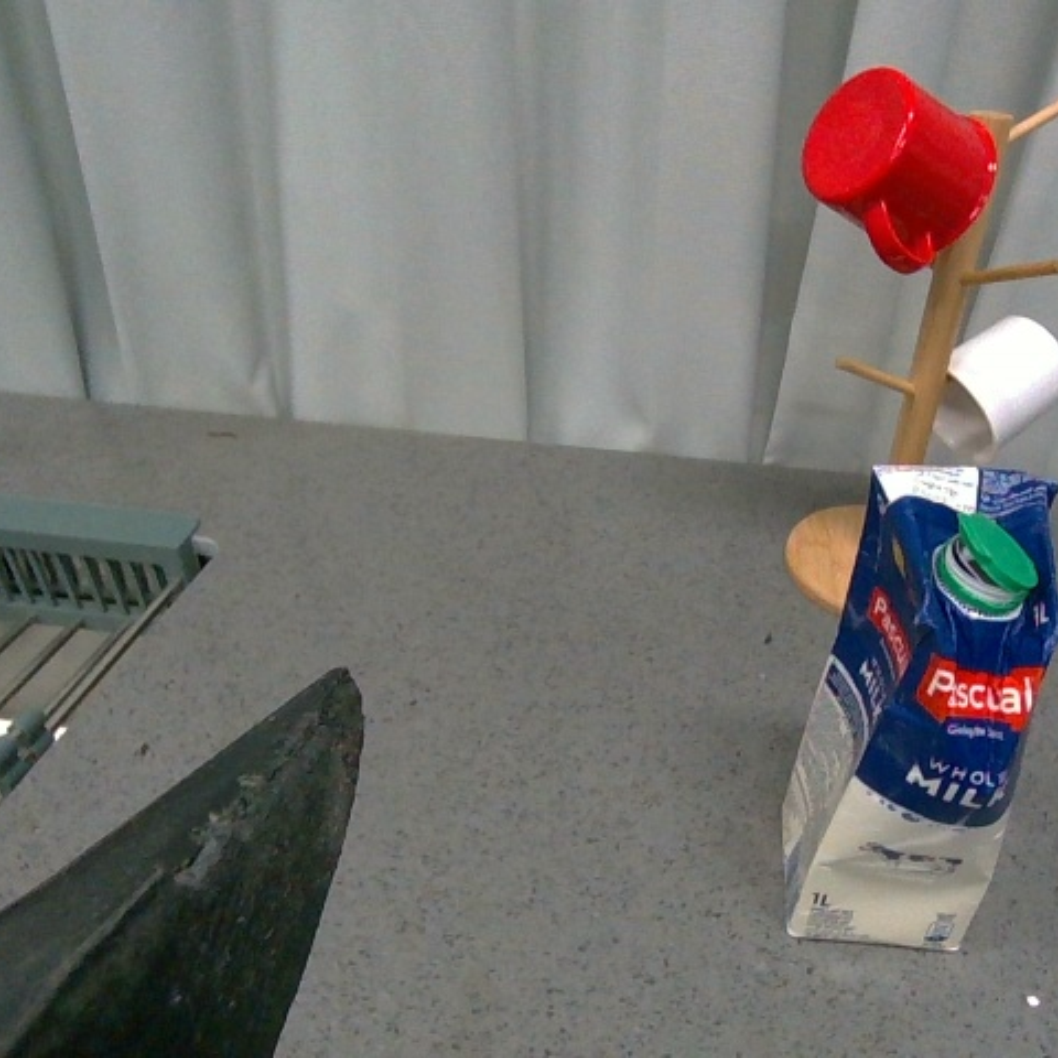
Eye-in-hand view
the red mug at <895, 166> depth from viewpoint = 39.6 centimeters
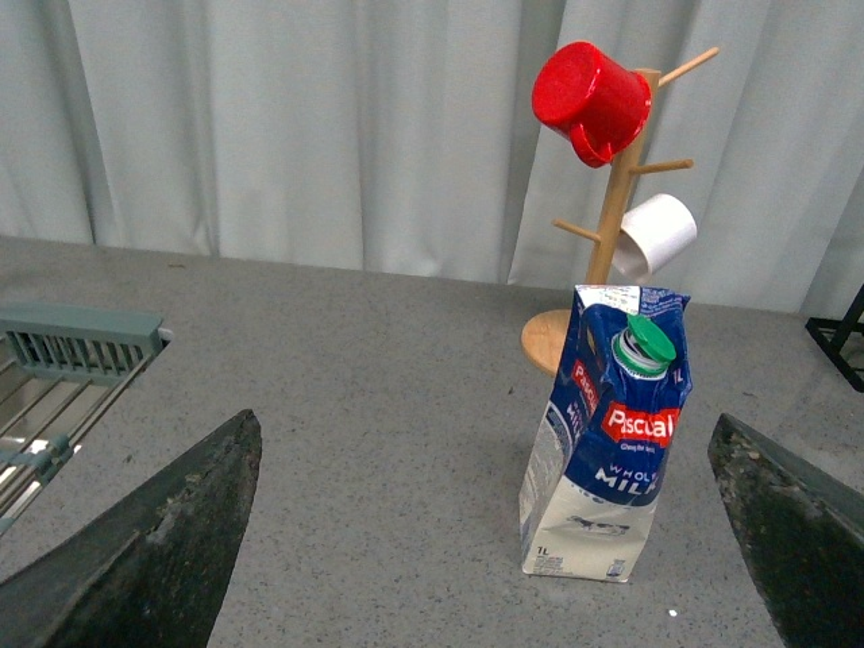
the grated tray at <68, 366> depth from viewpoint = 61.2 centimeters
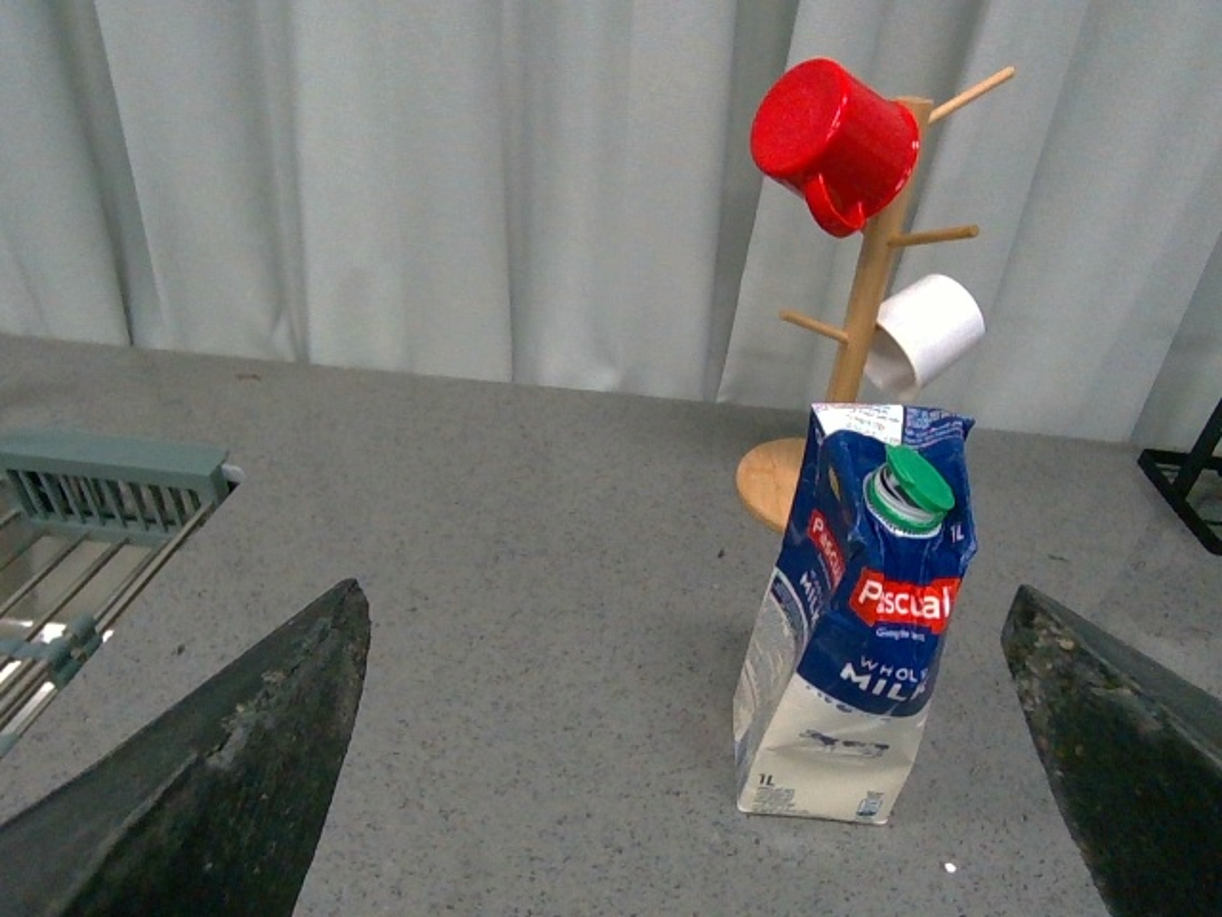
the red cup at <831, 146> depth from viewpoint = 39.7 centimeters
